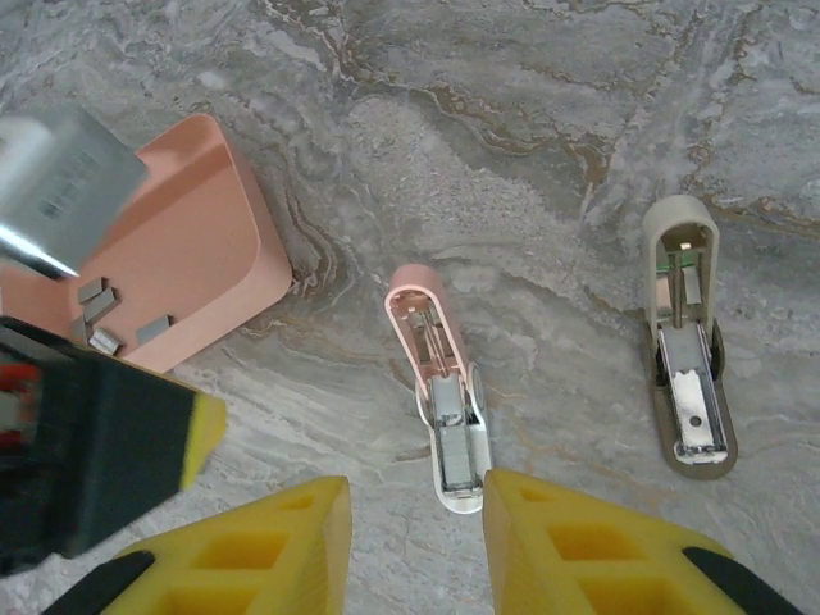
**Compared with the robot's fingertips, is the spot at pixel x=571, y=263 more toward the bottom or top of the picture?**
top

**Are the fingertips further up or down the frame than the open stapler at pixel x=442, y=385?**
down

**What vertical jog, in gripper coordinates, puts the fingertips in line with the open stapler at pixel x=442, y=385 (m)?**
down by 0.058 m

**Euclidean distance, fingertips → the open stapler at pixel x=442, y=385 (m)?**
0.137 m

